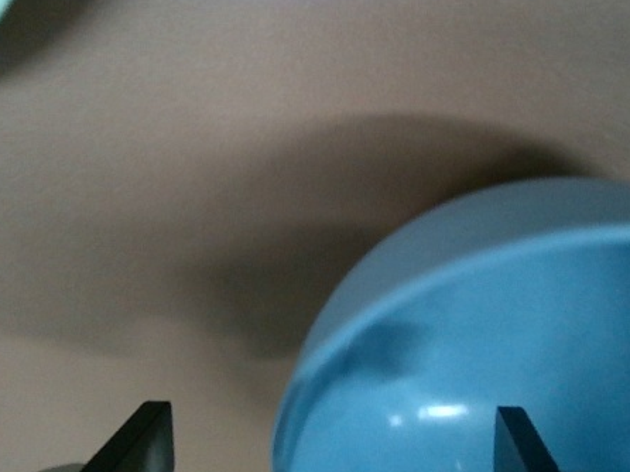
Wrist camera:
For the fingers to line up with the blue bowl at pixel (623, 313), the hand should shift 86 millimetres right.
